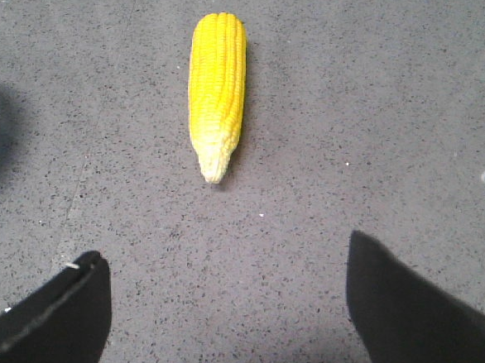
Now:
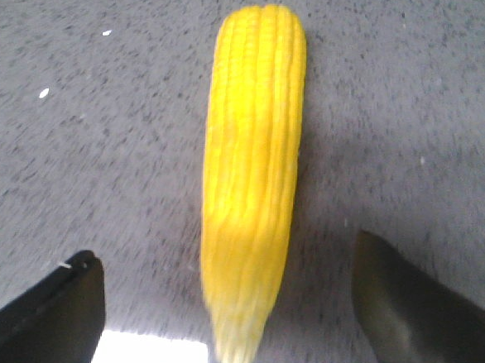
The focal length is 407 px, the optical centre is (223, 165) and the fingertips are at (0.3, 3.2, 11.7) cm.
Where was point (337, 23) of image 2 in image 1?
[266, 37]
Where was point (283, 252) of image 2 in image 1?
[239, 115]
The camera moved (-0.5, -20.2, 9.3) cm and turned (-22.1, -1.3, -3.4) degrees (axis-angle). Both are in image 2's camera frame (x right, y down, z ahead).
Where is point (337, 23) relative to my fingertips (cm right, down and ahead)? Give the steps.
In image 1: (266, 37)
Lens distortion: small
Without the rotation = (266, 37) rotated by (22.1, 1.3, 3.4) degrees = (302, -168)
Parallax in y = -168 − 23 = -191 px
Pixels from centre = -168 − 165 = -333 px
Depth = (focal length × move down − pixels from centre × move ahead) ÷ parallax = (407 × (-20.2) − (-333) × 9.3) ÷ (-191) = (-8221.4 − (-3096.9)) ÷ (-191) = -5124.5 ÷ (-191) = 26.8 cm
Right of the camera = (x − centre x) × depth ÷ focal length = (337 − 223) × 26.8 ÷ 407 = 7.5 cm
Down from the camera = (y − centre y) × depth ÷ focal length = (23 − 165) × 26.8 ÷ 407 = -9.4 cm
From the fingertips = (right, down, depth) − fingertips = (7.5, -9.4, 26.8) − (0.3, 3.2, 11.7) = (7.2, -12.6, 15.1) cm
Is that point where the fingertips would close? no
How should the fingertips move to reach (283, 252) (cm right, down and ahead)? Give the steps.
In image 1: (239, 115)
Lens distortion: small
Without the rotation = (239, 115) rotated by (22.1, 1.3, 3.4) degrees = (260, -60)
Parallax in y = -60 − 252 = -312 px
Pixels from centre = -60 − 165 = -225 px
Depth = (focal length × move down − pixels from centre × move ahead) ÷ parallax = (407 × (-20.2) − (-225) × 9.3) ÷ (-312) = (-8221.4 − (-2092.5)) ÷ (-312) = -6128.9 ÷ (-312) = 19.6 cm
Right of the camera = (x − centre x) × depth ÷ focal length = (283 − 223) × 19.6 ÷ 407 = 2.9 cm
Down from the camera = (y − centre y) × depth ÷ focal length = (252 − 165) × 19.6 ÷ 407 = 4.2 cm
From the fingertips = (right, down, depth) − fingertips = (2.9, 4.2, 19.6) − (0.3, 3.2, 11.7) = (2.6, 1.0, 7.9) cm
Is that point where the fingertips would close? no
